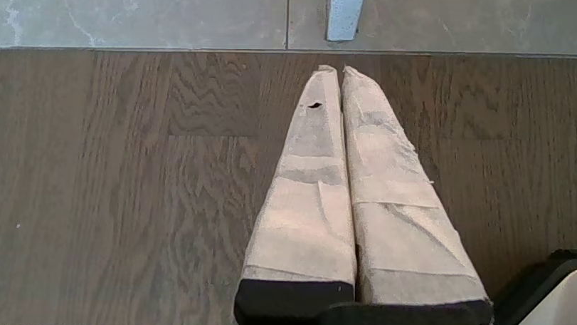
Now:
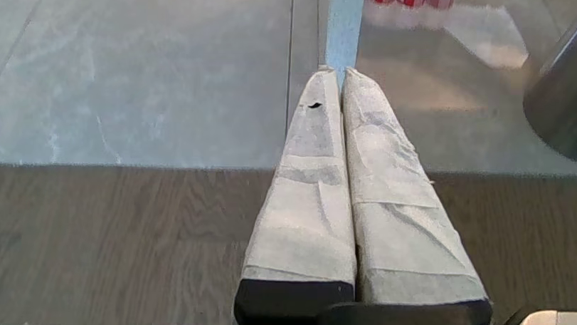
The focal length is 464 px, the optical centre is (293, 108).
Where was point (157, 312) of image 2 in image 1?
[153, 213]
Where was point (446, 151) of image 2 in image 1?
[479, 25]
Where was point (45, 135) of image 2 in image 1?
[1, 12]
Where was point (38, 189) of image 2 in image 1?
[5, 79]
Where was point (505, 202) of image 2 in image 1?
[542, 89]
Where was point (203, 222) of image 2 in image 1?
[195, 114]
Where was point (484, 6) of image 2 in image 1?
out of view
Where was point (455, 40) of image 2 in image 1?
out of view
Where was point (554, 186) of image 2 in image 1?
out of view
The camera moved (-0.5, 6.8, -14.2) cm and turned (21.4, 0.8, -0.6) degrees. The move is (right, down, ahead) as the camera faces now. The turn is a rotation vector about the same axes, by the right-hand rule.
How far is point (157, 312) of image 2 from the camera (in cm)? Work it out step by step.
Same point in image 1: (153, 213)
Lens distortion: small
Corrected for the turn = (153, 213) rotated by (-21.4, -0.8, 0.6) degrees = (118, 422)
Parallax in y = 422 - 312 = 110 px
Pixels from centre = 422 - 108 = 314 px
Depth = (focal length * move down - pixels from centre * move ahead) / parallax = (464 * 6.8 - 314 * (-14.2)) / 110 = (3155.2 - (-4458.8)) / 110 = 7614 / 110 = 69.2 cm
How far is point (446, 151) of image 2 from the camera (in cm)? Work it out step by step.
Same point in image 1: (479, 25)
Lens distortion: small
Corrected for the turn = (479, 25) rotated by (-21.4, -0.8, 0.6) degrees = (472, 202)
Parallax in y = 202 - 151 = 51 px
Pixels from centre = 202 - 108 = 94 px
Depth = (focal length * move down - pixels from centre * move ahead) / parallax = (464 * 6.8 - 94 * (-14.2)) / 51 = (3155.2 - (-1334.8)) / 51 = 4490 / 51 = 88.0 cm
